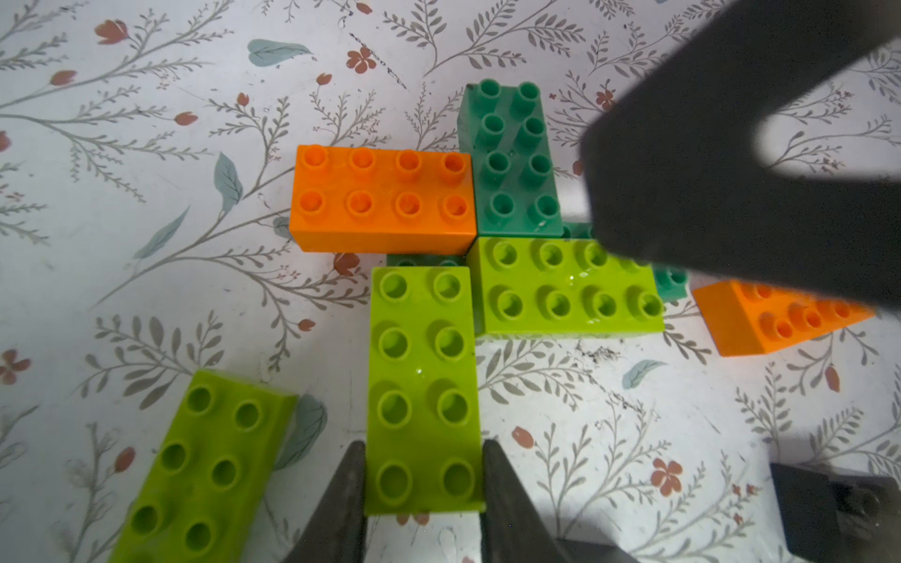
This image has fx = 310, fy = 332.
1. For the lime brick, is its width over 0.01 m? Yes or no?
yes
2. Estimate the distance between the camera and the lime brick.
It's 0.086 m away.
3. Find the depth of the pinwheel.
That's 0.113 m.
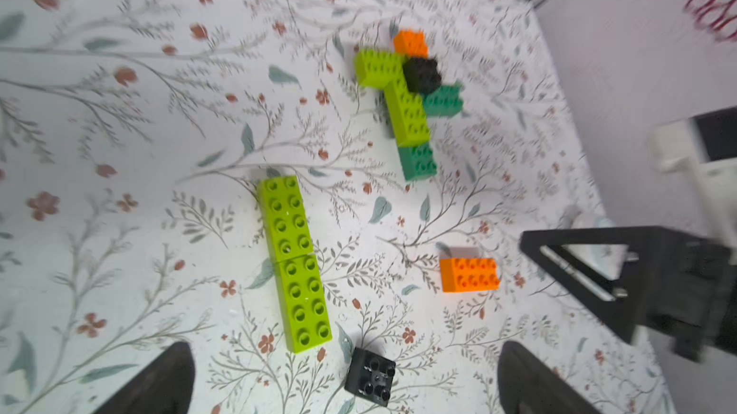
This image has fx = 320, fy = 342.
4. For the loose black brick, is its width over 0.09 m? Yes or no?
no
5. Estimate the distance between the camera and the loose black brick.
It's 0.261 m away.
